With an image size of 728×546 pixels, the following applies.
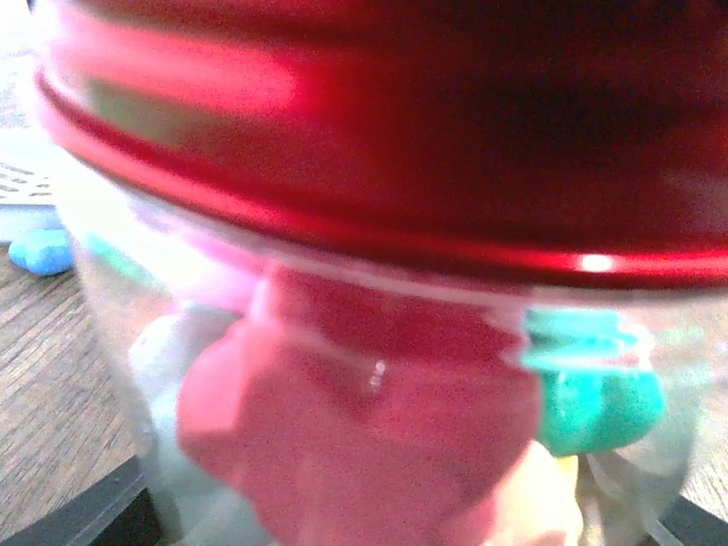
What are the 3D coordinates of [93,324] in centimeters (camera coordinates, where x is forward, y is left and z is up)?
(15.7, 9.1, -1.7)

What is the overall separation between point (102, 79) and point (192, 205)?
80 millimetres

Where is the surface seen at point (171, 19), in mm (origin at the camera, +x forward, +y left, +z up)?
(213, 88, 116)

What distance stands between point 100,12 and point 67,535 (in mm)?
240

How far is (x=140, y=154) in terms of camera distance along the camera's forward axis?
0.20 meters

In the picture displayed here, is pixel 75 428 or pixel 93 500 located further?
pixel 75 428

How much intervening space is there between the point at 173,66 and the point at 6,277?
0.11m

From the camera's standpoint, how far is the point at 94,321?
0.16 meters

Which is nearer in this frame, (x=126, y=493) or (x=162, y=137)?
(x=126, y=493)

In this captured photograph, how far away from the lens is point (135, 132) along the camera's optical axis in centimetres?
20.7

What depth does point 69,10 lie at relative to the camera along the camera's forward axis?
0.22 m

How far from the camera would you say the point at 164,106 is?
209 mm

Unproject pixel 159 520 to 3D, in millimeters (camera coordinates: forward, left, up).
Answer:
(56, 25, -30)

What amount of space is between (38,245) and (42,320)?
0.04 meters

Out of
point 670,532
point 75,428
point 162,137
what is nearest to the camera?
point 670,532

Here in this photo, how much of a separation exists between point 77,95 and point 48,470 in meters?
0.18

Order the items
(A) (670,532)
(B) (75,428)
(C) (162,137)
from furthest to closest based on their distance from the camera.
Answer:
(C) (162,137)
(B) (75,428)
(A) (670,532)

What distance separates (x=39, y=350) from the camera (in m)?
0.14

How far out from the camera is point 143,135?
207mm

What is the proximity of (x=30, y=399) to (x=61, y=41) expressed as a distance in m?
0.18

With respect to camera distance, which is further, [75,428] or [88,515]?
[75,428]

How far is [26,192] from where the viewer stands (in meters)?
0.21

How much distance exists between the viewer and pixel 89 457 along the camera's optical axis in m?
0.12
